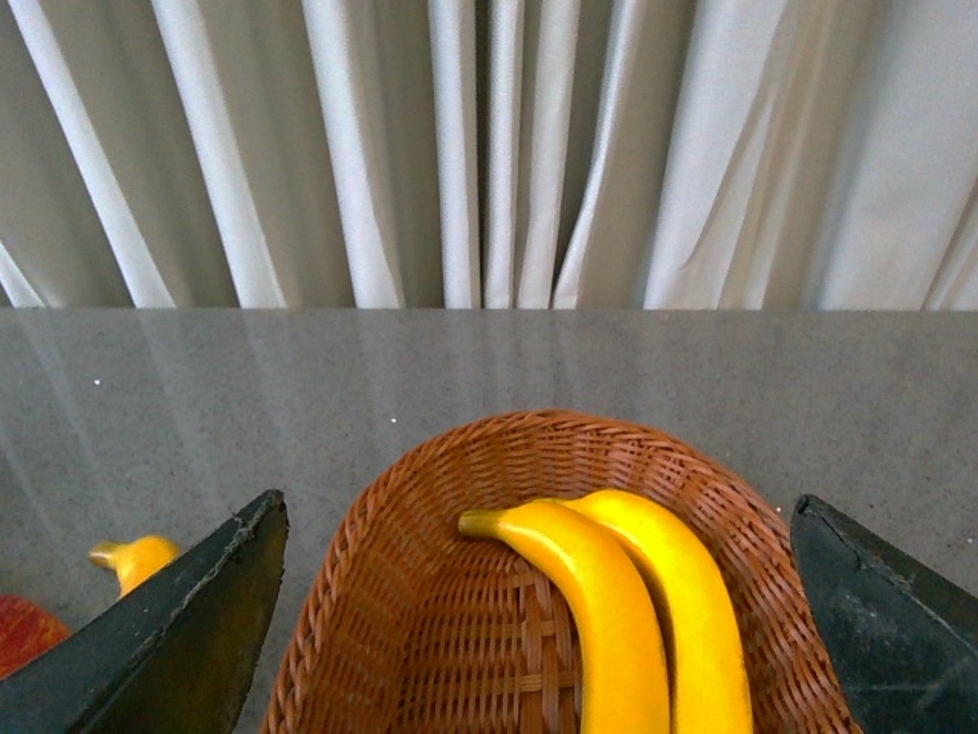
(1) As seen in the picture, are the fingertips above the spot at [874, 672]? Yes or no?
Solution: yes
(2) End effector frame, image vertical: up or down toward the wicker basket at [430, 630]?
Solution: down
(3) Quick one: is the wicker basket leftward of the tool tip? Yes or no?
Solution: yes
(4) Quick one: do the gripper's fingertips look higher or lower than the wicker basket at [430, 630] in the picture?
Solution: higher
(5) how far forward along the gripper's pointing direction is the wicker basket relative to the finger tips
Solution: 13.6 cm
